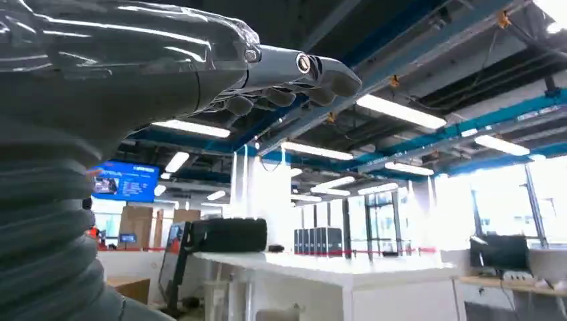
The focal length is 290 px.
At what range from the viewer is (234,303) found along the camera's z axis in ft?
3.381

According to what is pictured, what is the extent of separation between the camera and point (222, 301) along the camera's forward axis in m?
1.105
